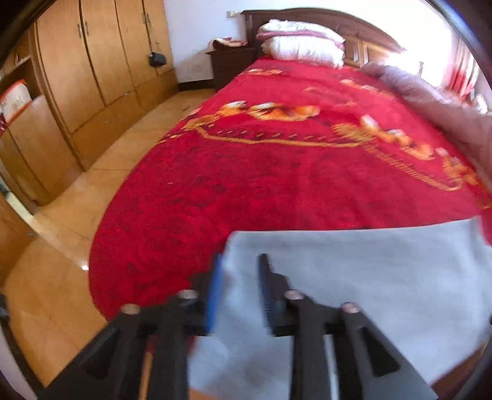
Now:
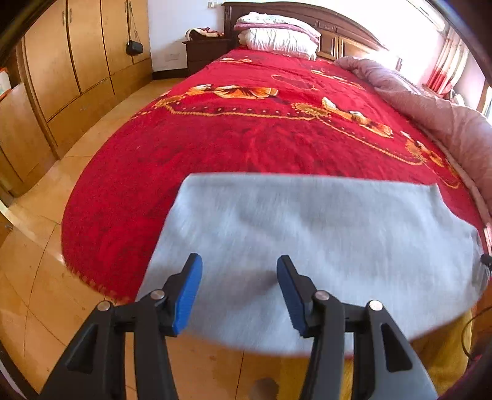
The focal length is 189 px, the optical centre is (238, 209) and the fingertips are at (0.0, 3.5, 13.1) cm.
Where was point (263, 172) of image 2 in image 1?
[320, 226]
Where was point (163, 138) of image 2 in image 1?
[199, 171]
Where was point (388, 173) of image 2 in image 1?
[434, 209]
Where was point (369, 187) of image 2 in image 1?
[421, 234]
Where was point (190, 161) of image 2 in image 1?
[235, 205]
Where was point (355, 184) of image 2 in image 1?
[409, 232]
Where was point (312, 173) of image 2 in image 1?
[367, 220]
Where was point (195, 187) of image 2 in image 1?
[245, 245]
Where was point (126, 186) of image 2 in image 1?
[162, 232]
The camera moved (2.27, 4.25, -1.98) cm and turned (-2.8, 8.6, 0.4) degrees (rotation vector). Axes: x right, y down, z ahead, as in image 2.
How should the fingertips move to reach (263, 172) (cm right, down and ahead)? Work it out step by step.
In image 1: (320, 226)
Lens distortion: small
With the camera's turn undone = (320, 226) rotated by (2.8, -8.6, -0.4) degrees = (288, 216)
Parallax in y = 216 - 172 = 44 px
Pixels from centre = 216 - 209 = 7 px
Depth = (focal length * move down - pixels from centre * move ahead) / parallax = (189 * 4.25 - 7 * (-1.98)) / 44 = (803.25 - (-13.86)) / 44 = 817.11 / 44 = 18.6 cm
Right of the camera ~ 2.6 cm
Down from the camera ~ -3.8 cm
Offset = (right, down, depth) - fingertips = (2.6, -3.8, 18.6) - (0.0, 3.5, 13.1) = (2.6, -7.3, 5.5) cm
Would closing now pinch that exact spot? no
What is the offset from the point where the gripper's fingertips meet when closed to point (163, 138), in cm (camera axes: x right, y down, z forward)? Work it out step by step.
In image 1: (199, 171)
Lens distortion: too large to triangulate
Depth ~ 23.2 cm
Right of the camera ~ -10.3 cm
Down from the camera ~ -9.8 cm
Offset = (right, down, depth) - fingertips = (-10.3, -9.8, 23.2) - (0.0, 3.5, 13.1) = (-10.3, -13.3, 10.1) cm
Would closing now pinch that exact spot? no
